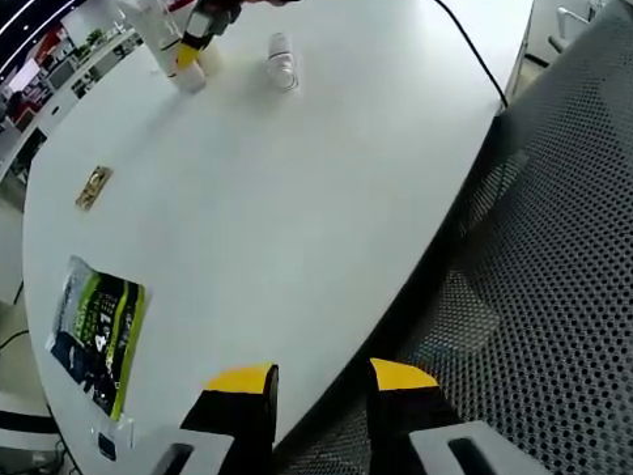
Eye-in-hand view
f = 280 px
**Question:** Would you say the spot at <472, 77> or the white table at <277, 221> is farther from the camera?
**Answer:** spot at <472, 77>

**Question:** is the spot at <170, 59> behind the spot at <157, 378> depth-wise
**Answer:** yes

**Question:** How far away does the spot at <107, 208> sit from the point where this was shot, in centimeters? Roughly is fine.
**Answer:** 24

